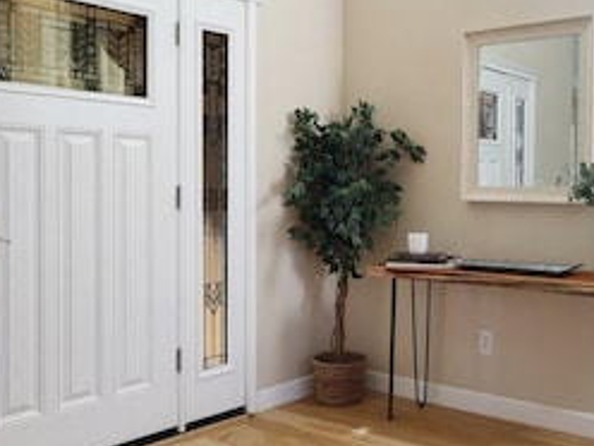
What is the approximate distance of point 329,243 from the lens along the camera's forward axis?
369 cm

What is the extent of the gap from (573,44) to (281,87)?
4.73ft

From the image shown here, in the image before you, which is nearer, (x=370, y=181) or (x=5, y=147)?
(x=5, y=147)

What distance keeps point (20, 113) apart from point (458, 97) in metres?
1.87

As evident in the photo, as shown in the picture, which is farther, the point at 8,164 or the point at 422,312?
the point at 422,312

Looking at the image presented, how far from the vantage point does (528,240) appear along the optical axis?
3.28 meters

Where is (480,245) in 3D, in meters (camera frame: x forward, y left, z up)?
(3.45, -0.88, -0.11)

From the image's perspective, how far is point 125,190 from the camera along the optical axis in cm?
320

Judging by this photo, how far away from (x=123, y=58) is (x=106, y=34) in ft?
0.36

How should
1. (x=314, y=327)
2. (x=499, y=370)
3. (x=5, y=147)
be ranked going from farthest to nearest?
(x=314, y=327) → (x=499, y=370) → (x=5, y=147)

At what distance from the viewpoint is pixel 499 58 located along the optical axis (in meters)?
3.36

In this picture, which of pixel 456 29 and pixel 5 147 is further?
pixel 456 29

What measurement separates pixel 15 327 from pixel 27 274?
19 cm

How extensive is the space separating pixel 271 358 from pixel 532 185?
61.0 inches

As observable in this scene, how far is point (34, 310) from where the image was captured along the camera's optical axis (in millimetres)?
2974

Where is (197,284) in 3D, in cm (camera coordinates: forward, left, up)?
(348, 42, -27)

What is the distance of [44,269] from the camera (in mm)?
2990

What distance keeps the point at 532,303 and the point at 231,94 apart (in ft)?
5.55

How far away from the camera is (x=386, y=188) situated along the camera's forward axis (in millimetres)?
3673

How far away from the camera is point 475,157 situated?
348 centimetres

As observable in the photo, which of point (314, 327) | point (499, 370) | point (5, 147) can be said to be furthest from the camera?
point (314, 327)

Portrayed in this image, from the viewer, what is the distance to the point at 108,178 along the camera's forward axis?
3143 mm

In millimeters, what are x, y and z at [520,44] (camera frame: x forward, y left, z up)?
(3264, -1029, 821)
